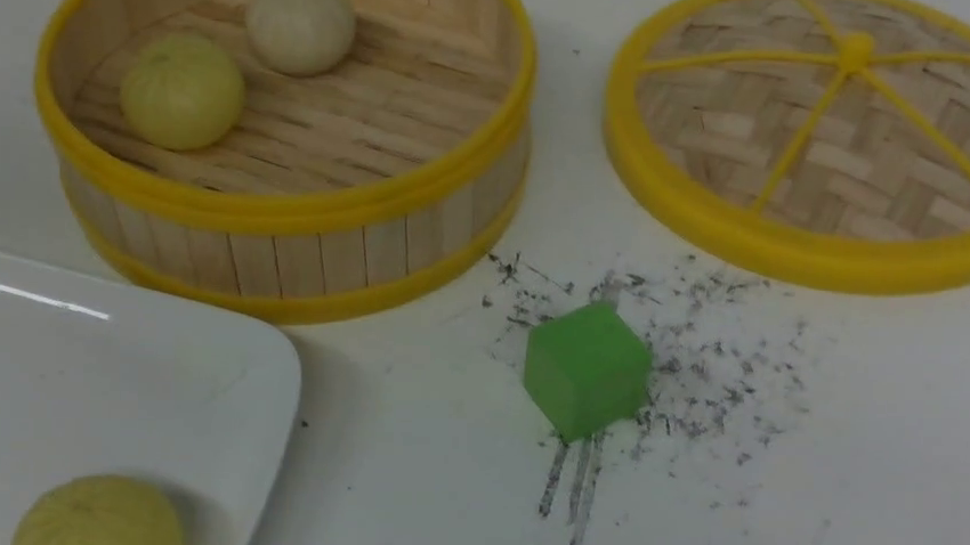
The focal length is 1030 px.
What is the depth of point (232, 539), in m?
0.365
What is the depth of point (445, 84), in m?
0.506
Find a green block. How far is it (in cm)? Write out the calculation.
Position in the image: (589, 359)
Edge pixels: (531, 395), (644, 345)
Size in the image = sqrt((644 - 531)^2 + (395 - 345)^2) = 124 px
True size: about 4.9 cm
Distance from the camera = focal length * true size / size in the image = 1030 * 4.9 / 124 = 40.7 cm
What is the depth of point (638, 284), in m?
0.461
